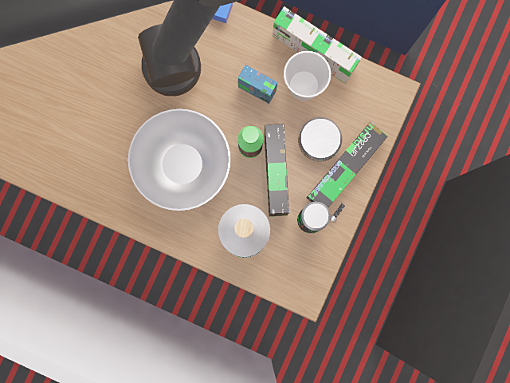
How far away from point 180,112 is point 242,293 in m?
1.022

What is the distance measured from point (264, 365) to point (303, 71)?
35.69 inches

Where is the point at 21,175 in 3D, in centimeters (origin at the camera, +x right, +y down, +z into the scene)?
(-46.4, -3.1, 161.9)

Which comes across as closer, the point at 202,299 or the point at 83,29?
the point at 83,29

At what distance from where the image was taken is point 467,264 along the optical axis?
1832 millimetres

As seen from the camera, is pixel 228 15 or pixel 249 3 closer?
pixel 228 15

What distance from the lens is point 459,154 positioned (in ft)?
8.256

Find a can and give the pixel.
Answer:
[319,139]

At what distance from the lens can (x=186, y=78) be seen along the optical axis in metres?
1.557

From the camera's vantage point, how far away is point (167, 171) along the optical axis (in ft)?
5.310

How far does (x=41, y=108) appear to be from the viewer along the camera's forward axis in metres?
1.632

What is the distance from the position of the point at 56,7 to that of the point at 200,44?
0.543 metres

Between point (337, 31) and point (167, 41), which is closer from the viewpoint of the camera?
point (167, 41)

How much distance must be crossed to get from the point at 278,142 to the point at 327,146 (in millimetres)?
111

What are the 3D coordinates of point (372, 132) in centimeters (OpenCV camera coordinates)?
(22.9, -11.4, 159.4)

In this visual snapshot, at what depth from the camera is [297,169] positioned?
1.625 m

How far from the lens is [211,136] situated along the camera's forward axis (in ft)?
5.234

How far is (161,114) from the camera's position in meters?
1.560
